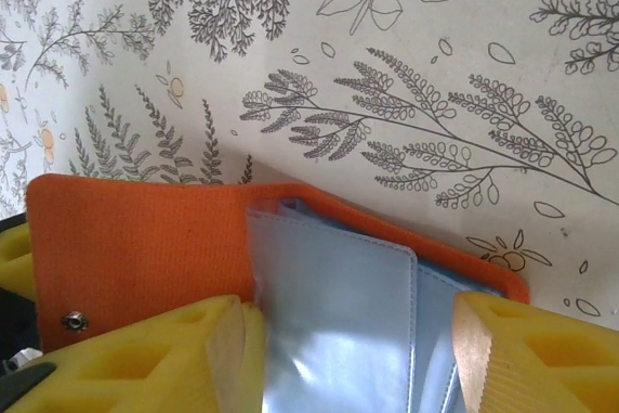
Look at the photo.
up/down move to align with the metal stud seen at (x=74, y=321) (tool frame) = 1.0 in down.
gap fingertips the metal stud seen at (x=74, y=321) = 3.5 in.
